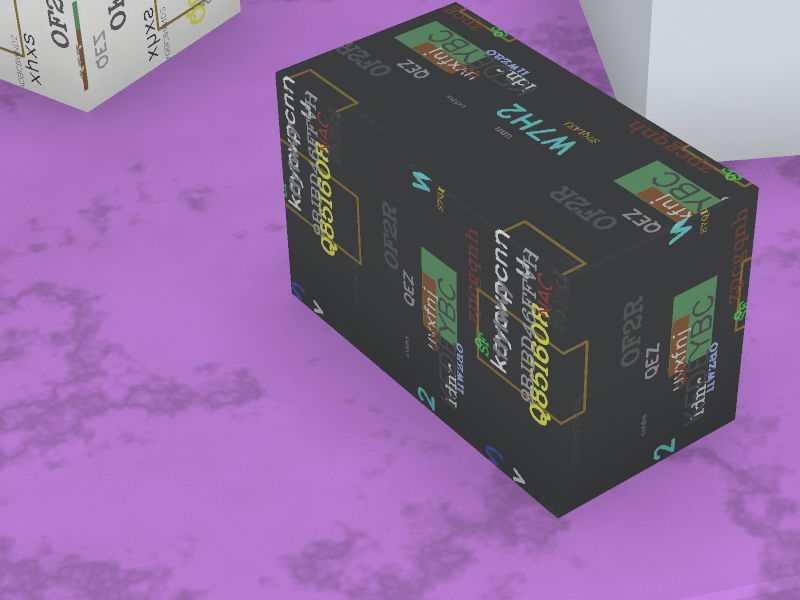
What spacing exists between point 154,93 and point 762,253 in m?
0.224

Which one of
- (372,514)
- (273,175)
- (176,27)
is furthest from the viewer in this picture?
(176,27)

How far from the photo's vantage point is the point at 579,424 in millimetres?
494

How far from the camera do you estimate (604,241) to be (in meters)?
0.473

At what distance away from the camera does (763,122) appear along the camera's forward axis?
2.082 ft

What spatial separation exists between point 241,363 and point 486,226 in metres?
0.113

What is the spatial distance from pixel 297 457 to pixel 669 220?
0.125m

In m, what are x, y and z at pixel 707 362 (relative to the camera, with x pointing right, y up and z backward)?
(0.081, -0.017, -0.516)

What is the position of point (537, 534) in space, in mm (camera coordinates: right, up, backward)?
(36, -61, -505)

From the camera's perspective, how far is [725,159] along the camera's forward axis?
25.27 inches

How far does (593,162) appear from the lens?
501 mm

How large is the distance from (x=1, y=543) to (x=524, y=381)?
0.143m

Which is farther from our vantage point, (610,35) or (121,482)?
(610,35)

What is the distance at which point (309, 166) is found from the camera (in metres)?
0.547

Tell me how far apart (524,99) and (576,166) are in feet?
0.116

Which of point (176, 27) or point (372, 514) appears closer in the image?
point (372, 514)

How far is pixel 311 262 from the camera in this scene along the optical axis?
0.570m

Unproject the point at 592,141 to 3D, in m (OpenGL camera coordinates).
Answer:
(0.050, 0.041, -0.509)

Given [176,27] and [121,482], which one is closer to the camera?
[121,482]

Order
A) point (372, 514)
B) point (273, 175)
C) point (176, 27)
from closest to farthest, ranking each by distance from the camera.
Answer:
point (372, 514), point (273, 175), point (176, 27)

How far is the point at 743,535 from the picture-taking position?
1.650ft

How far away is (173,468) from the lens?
52.9 centimetres

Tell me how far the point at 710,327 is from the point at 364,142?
0.103 m
